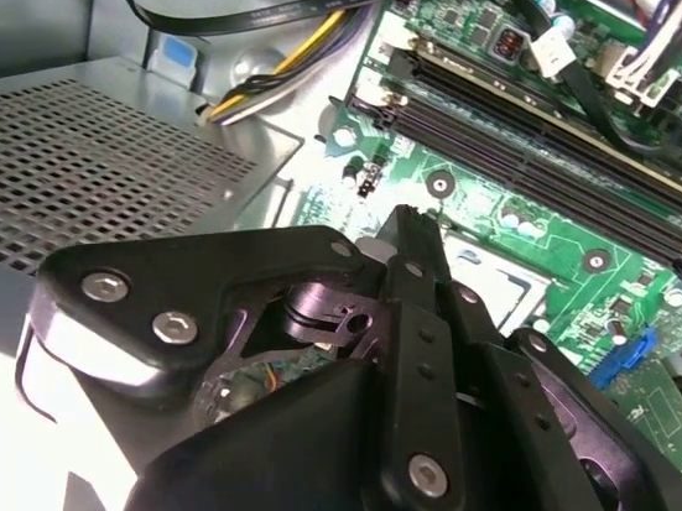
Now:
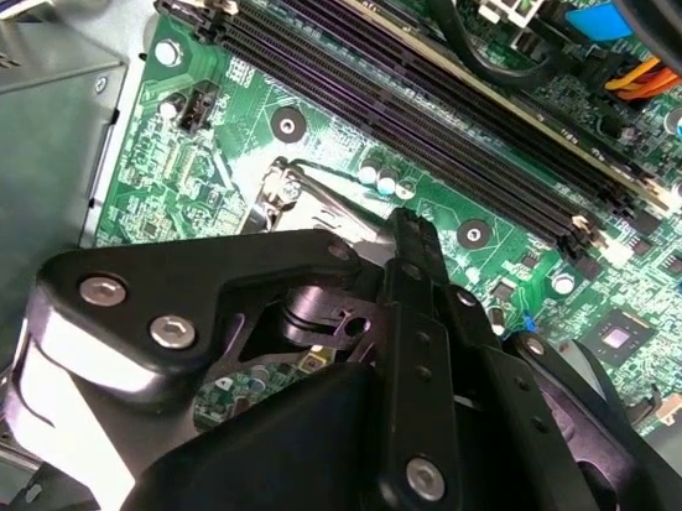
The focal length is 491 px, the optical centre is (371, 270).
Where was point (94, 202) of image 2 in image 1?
hidden
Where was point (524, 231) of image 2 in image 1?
[640, 256]
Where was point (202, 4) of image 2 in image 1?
[386, 103]
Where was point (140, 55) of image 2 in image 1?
[316, 136]
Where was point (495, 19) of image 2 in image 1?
[629, 101]
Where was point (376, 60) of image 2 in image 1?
[519, 131]
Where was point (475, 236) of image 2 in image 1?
[598, 263]
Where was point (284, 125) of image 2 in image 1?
[437, 184]
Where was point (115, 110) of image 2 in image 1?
[291, 179]
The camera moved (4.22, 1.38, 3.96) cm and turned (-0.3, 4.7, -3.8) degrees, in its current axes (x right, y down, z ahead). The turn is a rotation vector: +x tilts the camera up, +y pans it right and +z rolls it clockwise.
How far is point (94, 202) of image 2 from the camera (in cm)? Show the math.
Same point in image 1: hidden, so can't triangulate
Depth ≈ 19.6 cm
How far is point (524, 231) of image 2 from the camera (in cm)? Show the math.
Same point in image 1: (640, 256)
Lens distortion: small
With the camera's turn undone = (640, 256) rotated by (0.3, -4.7, 3.8) degrees = (590, 270)
Disparity in x = 590 - 524 = 66 px
Pixels from centre = 590 - 371 = 219 px
Depth = (focal length × move right - pixels from centre × move ahead) / disparity = (491 × 4.22 - 219 × 3.96) / 66 = (2072.02 - 867.24) / 66 = 1204.78 / 66 = 18.3 cm
